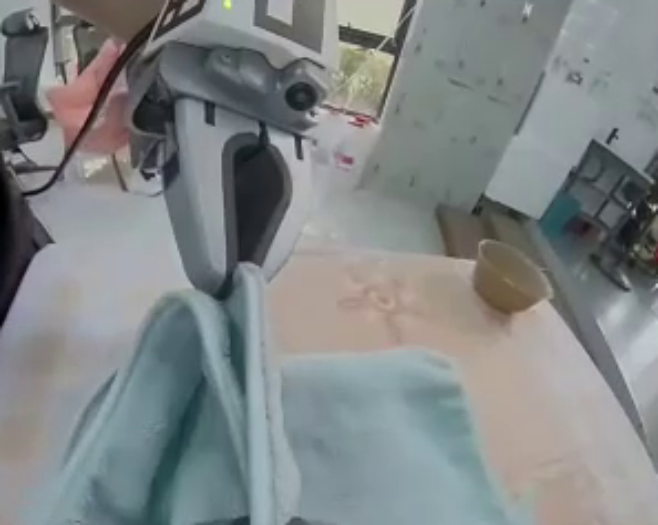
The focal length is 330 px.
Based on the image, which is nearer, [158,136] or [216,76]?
[216,76]

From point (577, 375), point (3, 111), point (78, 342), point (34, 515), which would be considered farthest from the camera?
point (3, 111)

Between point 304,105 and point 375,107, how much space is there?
335.5 cm

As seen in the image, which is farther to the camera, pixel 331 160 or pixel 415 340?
pixel 331 160

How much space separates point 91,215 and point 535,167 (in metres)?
3.09

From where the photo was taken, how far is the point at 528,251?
2.26 metres

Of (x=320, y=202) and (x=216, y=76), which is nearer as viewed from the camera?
(x=216, y=76)

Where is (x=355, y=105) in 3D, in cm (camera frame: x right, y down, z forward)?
(27.3, -149.9, 322.9)

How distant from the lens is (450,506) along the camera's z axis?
0.18 m

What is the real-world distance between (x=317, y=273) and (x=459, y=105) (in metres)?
2.50

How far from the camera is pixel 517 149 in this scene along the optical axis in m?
2.46

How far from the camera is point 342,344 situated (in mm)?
299

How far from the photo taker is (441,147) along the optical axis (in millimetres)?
2556

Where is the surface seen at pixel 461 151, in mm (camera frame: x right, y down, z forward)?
(997, -853, 2552)

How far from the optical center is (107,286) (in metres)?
0.28

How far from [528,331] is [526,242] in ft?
7.49

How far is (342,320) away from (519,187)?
278.8 cm

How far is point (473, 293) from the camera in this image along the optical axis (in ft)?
1.45

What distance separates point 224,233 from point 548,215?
3.15 m

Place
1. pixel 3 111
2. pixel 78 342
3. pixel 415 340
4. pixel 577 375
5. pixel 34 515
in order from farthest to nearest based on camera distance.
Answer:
pixel 3 111 > pixel 577 375 > pixel 415 340 > pixel 78 342 > pixel 34 515

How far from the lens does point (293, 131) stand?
0.21 meters

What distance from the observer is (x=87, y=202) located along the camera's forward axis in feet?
6.09

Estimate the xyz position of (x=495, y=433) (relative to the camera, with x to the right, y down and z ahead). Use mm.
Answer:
(157, 145, 268)
